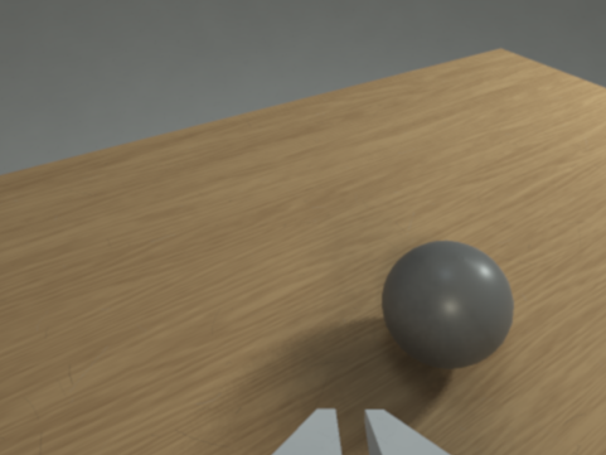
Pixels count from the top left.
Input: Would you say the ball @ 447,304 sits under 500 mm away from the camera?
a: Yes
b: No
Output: a
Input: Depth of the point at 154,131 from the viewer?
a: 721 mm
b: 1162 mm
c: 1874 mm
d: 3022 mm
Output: c
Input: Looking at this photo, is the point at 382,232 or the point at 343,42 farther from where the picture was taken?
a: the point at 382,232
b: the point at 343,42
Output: b
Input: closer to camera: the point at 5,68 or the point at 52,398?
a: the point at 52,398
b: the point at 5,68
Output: a
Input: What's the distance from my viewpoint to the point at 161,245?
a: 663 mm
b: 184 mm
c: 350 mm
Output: c
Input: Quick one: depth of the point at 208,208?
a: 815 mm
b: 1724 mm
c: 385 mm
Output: c
